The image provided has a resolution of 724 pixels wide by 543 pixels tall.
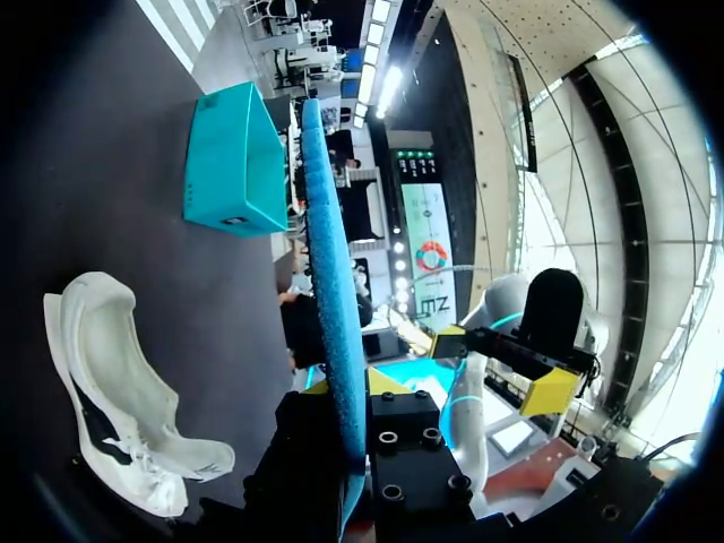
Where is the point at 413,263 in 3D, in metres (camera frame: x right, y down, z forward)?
(1.437, -0.381, 6.305)

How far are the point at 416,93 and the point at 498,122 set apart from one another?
2.626m

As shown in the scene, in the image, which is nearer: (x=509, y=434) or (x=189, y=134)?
(x=189, y=134)

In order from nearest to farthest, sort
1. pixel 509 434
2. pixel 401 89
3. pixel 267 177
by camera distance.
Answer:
pixel 267 177 < pixel 509 434 < pixel 401 89

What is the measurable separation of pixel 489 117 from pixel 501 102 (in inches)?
22.77

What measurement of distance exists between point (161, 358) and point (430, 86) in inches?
297.80

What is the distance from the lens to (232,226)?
50.8 cm

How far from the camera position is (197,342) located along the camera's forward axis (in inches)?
14.30

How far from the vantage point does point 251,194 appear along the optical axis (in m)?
0.700

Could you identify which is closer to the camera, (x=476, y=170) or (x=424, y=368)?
(x=424, y=368)

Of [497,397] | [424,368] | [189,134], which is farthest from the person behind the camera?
[497,397]

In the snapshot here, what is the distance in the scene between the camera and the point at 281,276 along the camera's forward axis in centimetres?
121.6

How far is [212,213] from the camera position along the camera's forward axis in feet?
1.206

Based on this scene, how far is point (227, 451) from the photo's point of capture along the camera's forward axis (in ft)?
0.471

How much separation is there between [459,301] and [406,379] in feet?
16.826

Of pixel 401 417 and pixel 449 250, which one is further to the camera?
pixel 449 250

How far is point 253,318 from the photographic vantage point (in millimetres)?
691

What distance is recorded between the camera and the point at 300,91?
414.7cm

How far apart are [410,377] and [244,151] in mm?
1657

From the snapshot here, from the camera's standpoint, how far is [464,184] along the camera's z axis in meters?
5.565

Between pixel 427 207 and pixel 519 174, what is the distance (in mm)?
2727

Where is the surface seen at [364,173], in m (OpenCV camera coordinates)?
(0.132, -2.742, 5.930)

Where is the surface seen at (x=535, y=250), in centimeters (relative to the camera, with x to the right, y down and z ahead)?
(393.1, -59.6, 428.4)
